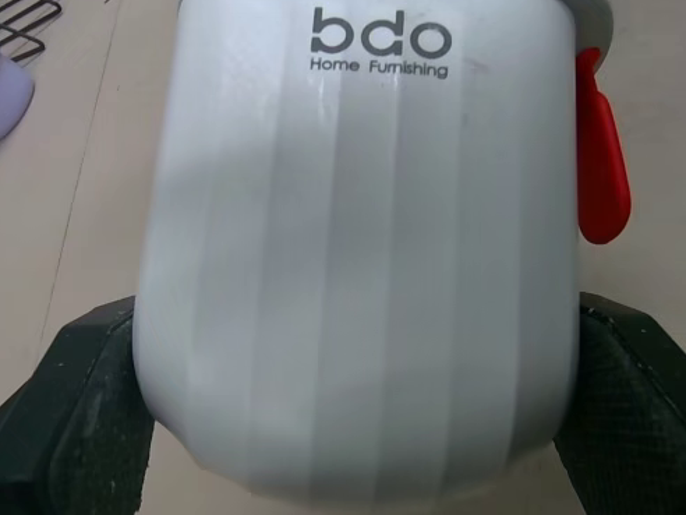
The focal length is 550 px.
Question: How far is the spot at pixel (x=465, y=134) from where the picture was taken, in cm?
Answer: 7.1 centimeters

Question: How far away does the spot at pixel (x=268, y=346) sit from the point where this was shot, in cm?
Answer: 6.5 centimeters

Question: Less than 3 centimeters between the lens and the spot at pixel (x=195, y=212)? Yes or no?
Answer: No

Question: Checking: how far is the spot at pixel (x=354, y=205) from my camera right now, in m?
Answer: 0.068 meters

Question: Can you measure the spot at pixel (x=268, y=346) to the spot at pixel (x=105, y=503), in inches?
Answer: 1.1 inches

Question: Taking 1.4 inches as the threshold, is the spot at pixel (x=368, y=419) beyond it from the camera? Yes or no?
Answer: Yes

